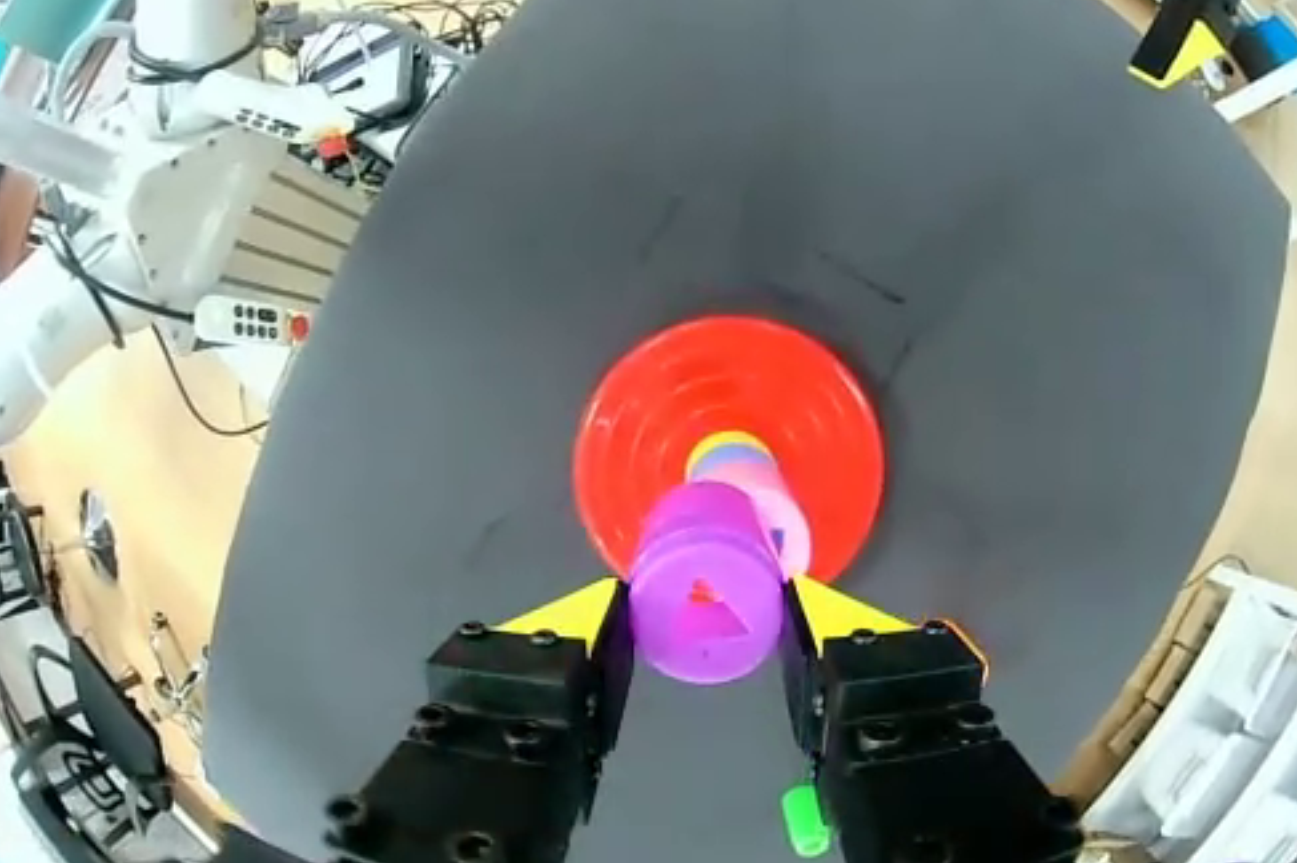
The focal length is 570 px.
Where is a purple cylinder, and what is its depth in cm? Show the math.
Location: (707, 584)
Opposite edges: (629, 583), (781, 583)
Size in the image = 781 − 629 = 152 px
Actual size ≈ 3.0 cm
Distance = focal length × actual size ÷ size in the image = 570 × 3.0 ÷ 152 = 11.2 cm
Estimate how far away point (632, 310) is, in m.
0.32
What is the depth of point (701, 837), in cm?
31.6
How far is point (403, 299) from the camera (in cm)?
31.6
